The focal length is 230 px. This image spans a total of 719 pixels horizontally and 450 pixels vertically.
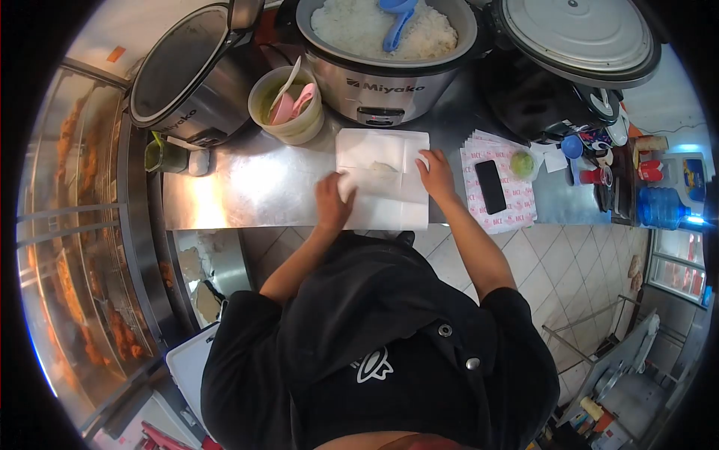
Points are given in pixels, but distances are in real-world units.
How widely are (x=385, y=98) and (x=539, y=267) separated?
6.175 feet

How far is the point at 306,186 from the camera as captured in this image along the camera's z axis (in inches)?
24.80

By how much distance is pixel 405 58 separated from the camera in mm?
368

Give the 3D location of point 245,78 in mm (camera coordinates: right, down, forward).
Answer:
(-320, -395, 420)

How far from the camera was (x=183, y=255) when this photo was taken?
1354mm

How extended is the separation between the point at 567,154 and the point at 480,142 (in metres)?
0.436

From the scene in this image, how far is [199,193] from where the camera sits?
61.6 centimetres

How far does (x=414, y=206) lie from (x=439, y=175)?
0.132 metres

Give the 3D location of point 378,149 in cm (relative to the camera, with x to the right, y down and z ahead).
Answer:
(2.0, -23.8, 62.3)

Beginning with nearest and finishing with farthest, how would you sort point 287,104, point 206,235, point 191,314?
point 287,104 < point 191,314 < point 206,235

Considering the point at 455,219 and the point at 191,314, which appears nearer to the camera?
the point at 455,219

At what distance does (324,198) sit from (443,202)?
27.4 cm

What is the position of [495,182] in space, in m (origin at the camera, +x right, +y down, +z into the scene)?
(0.395, -0.164, 0.641)

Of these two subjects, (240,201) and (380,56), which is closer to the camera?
(380,56)

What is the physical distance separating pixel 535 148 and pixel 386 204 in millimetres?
598

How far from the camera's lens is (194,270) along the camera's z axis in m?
1.352

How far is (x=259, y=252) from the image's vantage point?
1.467 meters

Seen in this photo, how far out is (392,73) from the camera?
32.0cm

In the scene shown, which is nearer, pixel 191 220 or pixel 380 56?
pixel 380 56

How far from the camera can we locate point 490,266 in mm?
397

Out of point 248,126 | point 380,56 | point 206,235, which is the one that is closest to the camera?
point 380,56

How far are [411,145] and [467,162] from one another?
0.181m

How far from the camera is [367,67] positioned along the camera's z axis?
30.6 cm
